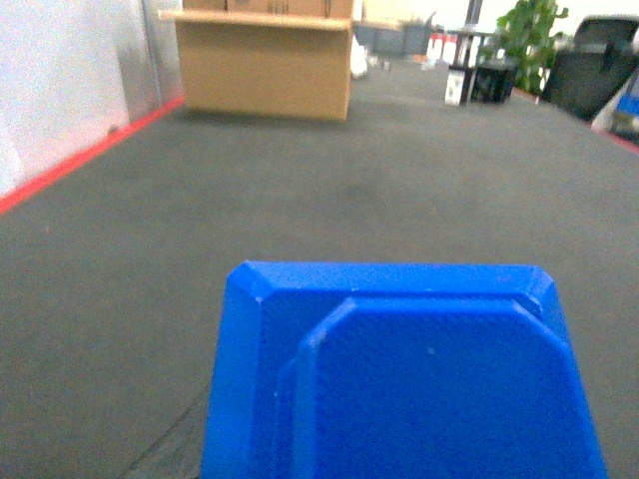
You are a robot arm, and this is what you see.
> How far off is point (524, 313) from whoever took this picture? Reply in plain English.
About 6.8 centimeters from the camera.
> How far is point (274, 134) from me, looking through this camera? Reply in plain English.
Approximately 99.0 centimeters.
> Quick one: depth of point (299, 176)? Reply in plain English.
Roughly 76.6 centimeters.
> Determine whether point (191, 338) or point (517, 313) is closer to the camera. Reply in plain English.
Point (517, 313), it seems.
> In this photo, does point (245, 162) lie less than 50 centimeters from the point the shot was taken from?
No
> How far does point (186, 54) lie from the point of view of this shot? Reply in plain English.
105.4 centimeters or so.
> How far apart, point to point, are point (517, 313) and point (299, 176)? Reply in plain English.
Somewhere around 72.0 centimeters.
